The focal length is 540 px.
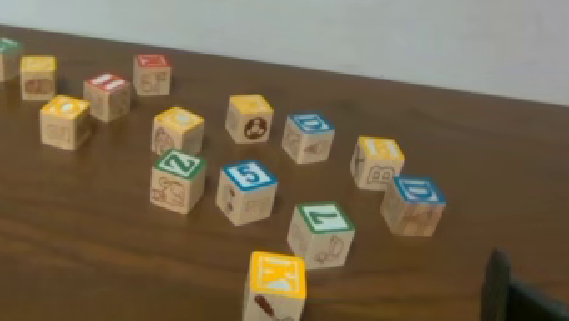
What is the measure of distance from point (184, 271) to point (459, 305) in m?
0.175

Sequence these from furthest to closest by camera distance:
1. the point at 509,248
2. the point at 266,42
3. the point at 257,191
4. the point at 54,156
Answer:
the point at 266,42 → the point at 509,248 → the point at 54,156 → the point at 257,191

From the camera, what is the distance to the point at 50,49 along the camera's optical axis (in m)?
0.548

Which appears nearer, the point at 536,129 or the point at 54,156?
the point at 54,156

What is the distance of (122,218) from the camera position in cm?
35.1

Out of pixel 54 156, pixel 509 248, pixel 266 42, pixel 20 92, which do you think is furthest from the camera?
pixel 266 42

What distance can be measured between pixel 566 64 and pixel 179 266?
1.744 ft

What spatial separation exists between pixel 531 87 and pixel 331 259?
1.406 feet

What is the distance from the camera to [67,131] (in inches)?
15.56

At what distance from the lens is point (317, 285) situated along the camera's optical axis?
347 mm

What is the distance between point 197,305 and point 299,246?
8.0 centimetres

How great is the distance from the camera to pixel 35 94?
0.452m

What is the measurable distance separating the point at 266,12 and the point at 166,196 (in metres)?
0.302

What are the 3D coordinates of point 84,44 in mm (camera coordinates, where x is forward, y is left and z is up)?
(574, 223, 129)

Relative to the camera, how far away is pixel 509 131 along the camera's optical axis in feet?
1.976

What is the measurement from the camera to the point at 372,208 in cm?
42.8

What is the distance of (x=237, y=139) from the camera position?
458mm

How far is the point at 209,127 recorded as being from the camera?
18.60 inches

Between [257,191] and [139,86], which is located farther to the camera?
[139,86]

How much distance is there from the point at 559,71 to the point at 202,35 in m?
0.407

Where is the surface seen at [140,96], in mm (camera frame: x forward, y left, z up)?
(496, 136, 61)

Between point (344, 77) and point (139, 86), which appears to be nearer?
point (139, 86)

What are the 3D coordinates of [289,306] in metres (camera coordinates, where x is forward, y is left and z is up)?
(0.298, -0.001, -0.078)
